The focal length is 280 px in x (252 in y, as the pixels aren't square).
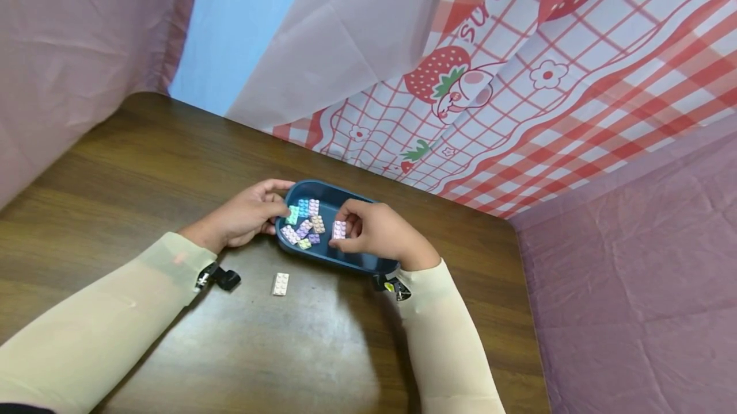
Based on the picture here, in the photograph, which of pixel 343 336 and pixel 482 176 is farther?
pixel 482 176

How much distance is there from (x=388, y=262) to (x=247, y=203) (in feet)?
1.014

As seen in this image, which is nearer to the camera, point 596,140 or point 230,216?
point 230,216

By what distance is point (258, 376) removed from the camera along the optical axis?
16.00 inches

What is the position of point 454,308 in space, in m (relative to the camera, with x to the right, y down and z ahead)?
(0.134, 0.165, 0.407)

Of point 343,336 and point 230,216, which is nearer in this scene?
point 230,216

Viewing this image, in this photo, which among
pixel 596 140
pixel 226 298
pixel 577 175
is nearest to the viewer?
pixel 226 298

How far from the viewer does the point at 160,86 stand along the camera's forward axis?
0.548 m

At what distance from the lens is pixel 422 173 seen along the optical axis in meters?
0.682

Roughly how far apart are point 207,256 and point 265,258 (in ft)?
0.371

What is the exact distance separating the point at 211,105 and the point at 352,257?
460 millimetres

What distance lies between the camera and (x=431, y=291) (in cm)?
40.4

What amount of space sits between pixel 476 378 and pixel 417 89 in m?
0.500

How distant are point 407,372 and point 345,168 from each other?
49.2 centimetres

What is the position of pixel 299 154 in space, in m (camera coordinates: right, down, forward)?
(-0.146, -0.136, 0.656)

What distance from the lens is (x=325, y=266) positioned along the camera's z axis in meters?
0.533

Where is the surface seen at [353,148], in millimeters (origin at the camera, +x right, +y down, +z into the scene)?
(-19, -147, 646)

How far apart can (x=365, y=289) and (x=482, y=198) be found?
0.419 m

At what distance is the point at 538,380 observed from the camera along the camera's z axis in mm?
599

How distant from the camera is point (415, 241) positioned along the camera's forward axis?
425 millimetres

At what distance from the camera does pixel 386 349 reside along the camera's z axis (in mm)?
499

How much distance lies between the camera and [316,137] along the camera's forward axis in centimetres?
63.8

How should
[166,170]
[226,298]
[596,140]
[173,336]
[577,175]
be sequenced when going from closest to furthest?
[173,336], [226,298], [166,170], [596,140], [577,175]
